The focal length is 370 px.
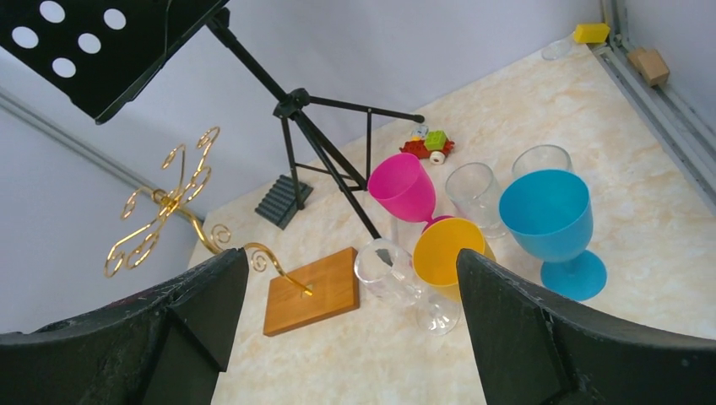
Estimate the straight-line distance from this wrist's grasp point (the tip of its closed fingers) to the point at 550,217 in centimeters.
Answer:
34.9

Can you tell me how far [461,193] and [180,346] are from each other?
48.1 cm

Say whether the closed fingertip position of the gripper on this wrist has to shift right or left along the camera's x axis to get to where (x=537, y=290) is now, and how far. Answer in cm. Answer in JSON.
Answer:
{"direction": "right", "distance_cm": 5.3}

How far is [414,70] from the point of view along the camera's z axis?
0.789m

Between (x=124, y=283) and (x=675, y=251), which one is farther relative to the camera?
(x=124, y=283)

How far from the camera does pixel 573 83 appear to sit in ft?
2.095

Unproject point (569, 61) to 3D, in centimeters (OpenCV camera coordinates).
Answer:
(39.4, -26.8, 67.4)

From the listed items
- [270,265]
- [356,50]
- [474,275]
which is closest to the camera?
[474,275]

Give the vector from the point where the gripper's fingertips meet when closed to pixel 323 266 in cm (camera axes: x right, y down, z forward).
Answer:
(-6.3, 9.8, 55.8)

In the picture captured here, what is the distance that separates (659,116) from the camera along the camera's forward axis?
532mm

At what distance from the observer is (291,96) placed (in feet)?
1.961

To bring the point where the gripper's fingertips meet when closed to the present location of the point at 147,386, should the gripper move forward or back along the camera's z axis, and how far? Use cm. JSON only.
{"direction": "back", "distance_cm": 7.0}

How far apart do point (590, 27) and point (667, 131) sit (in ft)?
0.900

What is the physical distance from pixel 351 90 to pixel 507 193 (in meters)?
0.533

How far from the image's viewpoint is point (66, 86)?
1.474 ft

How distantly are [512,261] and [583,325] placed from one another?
0.486 meters

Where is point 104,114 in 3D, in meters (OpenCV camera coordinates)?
(-0.329, -0.117, 0.467)

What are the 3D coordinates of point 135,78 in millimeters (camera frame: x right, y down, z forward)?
(-284, -162, 460)

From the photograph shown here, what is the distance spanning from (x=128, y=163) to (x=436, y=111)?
85.7 cm

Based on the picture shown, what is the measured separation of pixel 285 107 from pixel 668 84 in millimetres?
625

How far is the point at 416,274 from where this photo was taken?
0.398 m

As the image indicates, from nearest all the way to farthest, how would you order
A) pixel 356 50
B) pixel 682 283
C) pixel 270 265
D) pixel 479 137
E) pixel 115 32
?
pixel 682 283
pixel 115 32
pixel 479 137
pixel 356 50
pixel 270 265

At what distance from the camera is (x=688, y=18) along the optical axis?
472 millimetres

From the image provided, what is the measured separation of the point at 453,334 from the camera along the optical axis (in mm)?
511

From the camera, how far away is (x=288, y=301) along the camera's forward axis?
71.0 cm

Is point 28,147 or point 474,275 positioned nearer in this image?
point 474,275
